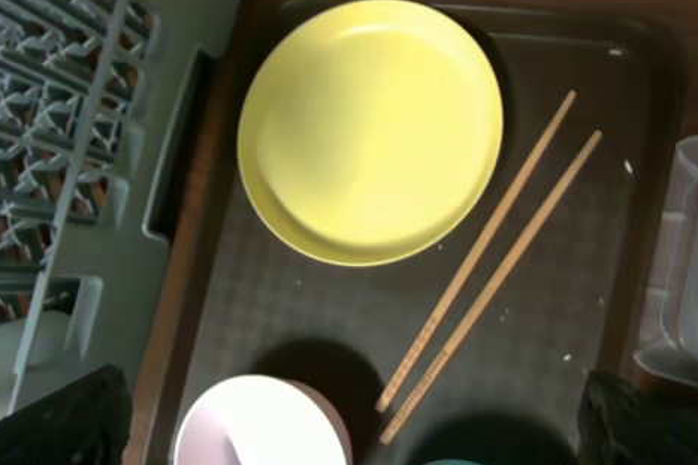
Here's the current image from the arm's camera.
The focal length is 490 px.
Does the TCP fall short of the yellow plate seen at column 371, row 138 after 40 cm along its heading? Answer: No
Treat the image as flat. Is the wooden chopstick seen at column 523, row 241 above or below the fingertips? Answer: The wooden chopstick seen at column 523, row 241 appears above the fingertips in the image.
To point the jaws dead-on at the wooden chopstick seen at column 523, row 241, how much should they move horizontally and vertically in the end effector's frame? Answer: You'd move 10.9 cm to the right and 6.0 cm down.
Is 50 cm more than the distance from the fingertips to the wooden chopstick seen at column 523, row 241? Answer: Yes
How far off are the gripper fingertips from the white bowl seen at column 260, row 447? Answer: My estimate: 28.3 cm.
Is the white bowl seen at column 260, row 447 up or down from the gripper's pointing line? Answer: To aim directly at the white bowl seen at column 260, row 447, the end effector must shift, in its own frame, down.
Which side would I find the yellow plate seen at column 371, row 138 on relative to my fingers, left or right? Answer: For the yellow plate seen at column 371, row 138, it's right.
